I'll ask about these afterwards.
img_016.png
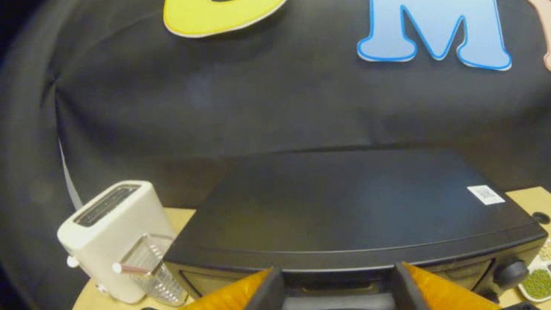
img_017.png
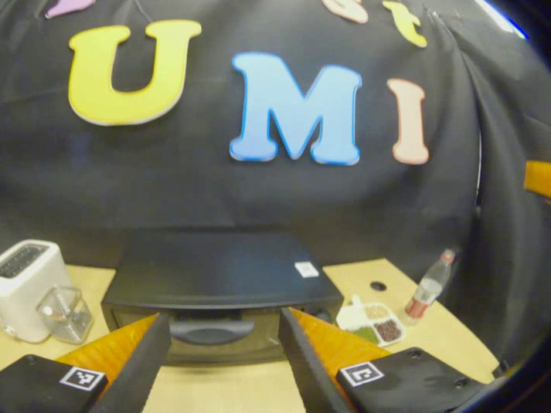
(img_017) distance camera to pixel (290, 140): 62.6 centimetres.
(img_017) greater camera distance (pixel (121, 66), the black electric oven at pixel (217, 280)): Pixel (121, 66).
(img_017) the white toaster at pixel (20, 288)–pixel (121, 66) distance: 61.4 centimetres.
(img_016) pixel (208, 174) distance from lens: 54.8 centimetres.
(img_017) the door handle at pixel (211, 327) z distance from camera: 26.4 centimetres.
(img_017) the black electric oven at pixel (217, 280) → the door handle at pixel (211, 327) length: 8.5 centimetres.
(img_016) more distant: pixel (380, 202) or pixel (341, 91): Pixel (341, 91).
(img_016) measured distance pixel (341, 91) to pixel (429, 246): 35.4 centimetres.
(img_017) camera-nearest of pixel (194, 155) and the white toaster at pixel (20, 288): The white toaster at pixel (20, 288).
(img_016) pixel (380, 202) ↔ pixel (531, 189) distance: 61.8 centimetres.
